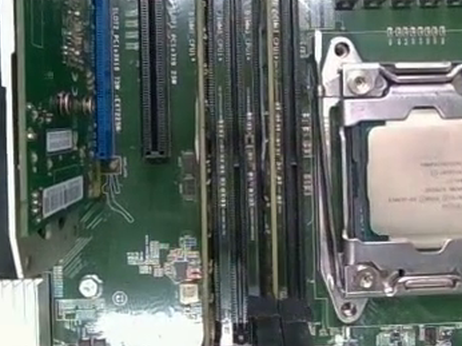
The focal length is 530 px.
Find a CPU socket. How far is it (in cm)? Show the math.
Location: (426, 214)
Endpoints: (421, 62), (428, 295)
Apparent size = √((428 − 421)² + (295 − 62)²) = 233 px
True size ≈ 8.3 cm
Distance = focal length × true size / apparent size = 530 × 8.3 / 233 = 18.9 cm
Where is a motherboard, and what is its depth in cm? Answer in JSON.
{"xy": [174, 56], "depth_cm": 19.1}
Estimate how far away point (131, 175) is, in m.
0.191
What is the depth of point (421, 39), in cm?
19.4
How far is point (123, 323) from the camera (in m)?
0.190
